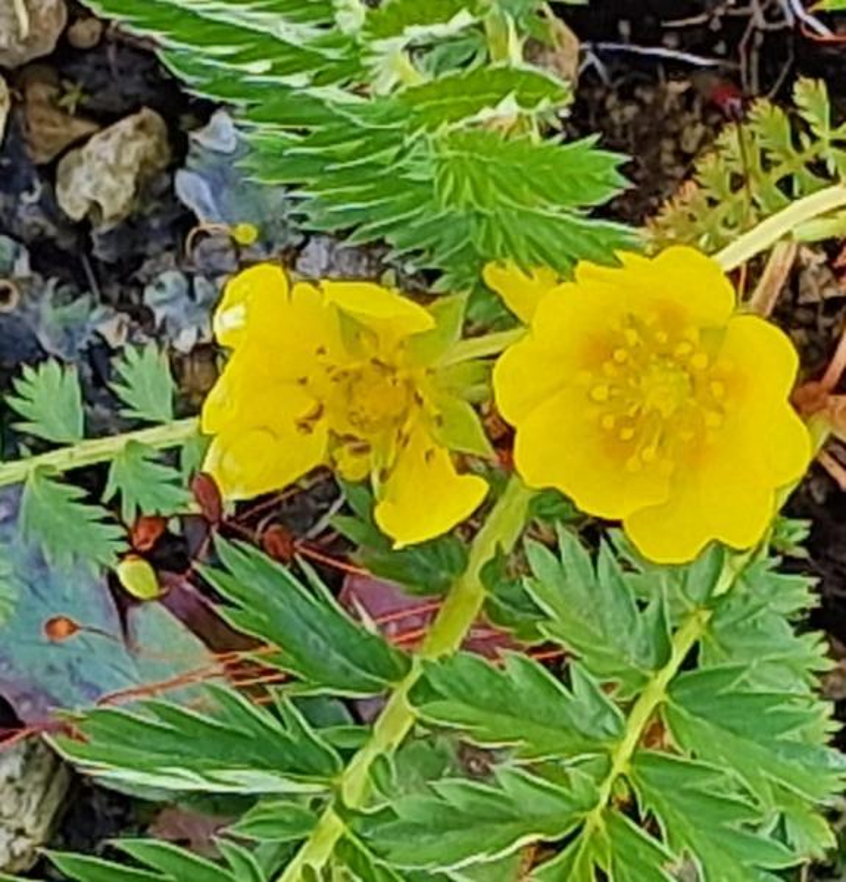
Taking 14 inches as the threshold, is the yellow flower at (656,403) beyond it from the camera?
Answer:
No.
Which is the far one, the ground debris at (114,169) or the green stem at (433,647)?
Answer:
The ground debris.
hey which is further back, the green leaf at (205,747) or pixel (587,125)
Answer:
Pixel (587,125).
Is pixel (433,388) or pixel (231,247) the nearer one?
Answer:
Pixel (433,388).
Compare pixel (325,65) with the yellow stamen cluster at (658,393): which one is closer to the camera?
Answer:
Pixel (325,65).
